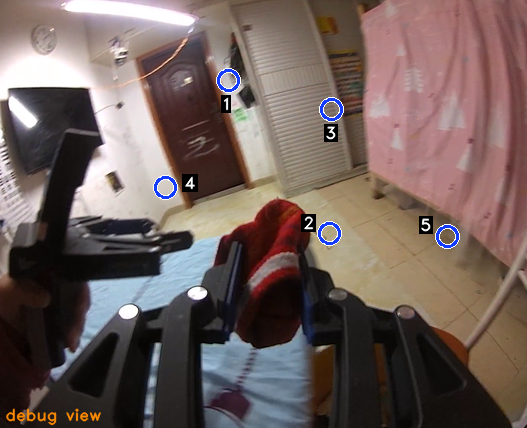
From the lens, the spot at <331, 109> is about 1.96 m away.
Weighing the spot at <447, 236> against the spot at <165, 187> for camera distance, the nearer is the spot at <447, 236>.
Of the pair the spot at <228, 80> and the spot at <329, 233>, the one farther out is the spot at <228, 80>.
